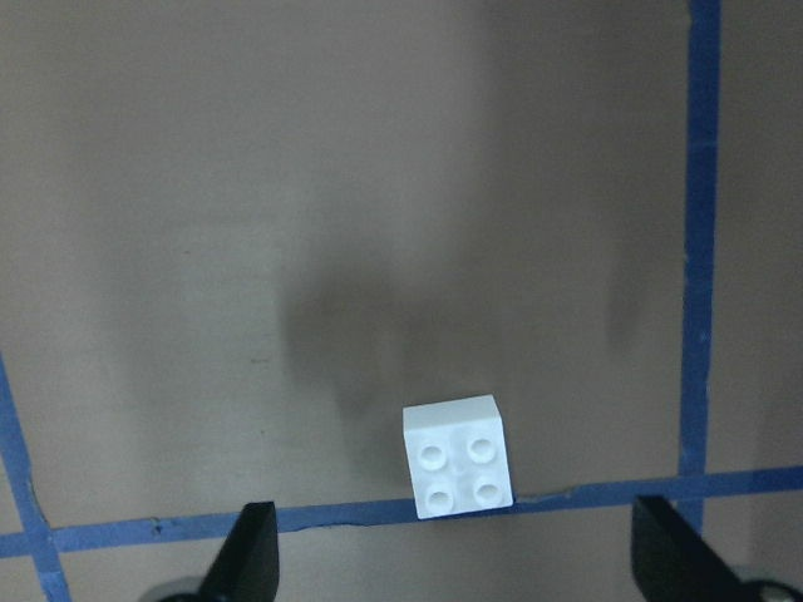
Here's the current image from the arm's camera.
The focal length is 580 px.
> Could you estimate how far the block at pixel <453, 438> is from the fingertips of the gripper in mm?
31 millimeters.
